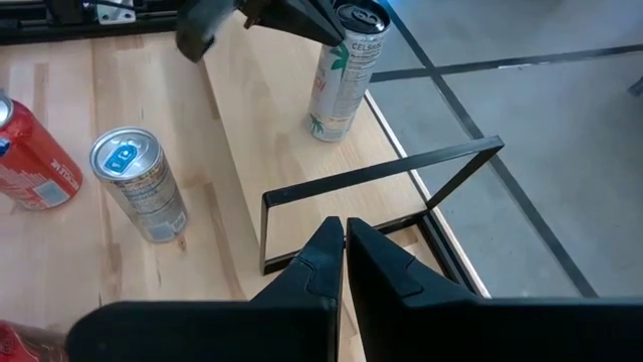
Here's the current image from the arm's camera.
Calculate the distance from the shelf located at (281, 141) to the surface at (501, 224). I'd say 138.7 cm.
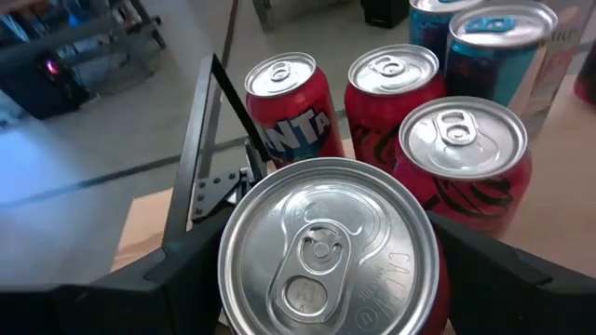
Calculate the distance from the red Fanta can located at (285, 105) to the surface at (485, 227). I'd say 13.7 cm.
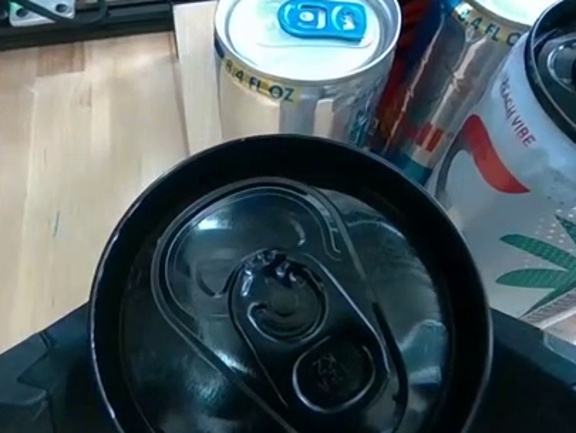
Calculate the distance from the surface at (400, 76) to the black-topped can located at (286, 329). I'd say 13.5 cm.
